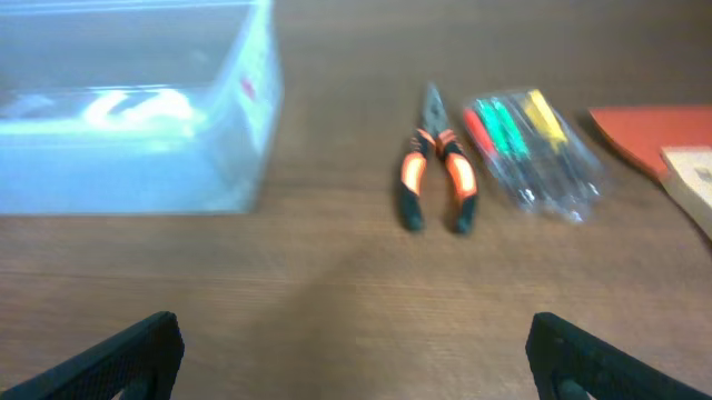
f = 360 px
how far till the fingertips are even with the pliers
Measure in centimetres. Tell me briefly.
22.8 cm from the fingertips.
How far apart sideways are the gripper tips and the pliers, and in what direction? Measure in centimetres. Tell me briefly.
Something like 6.7 cm right.
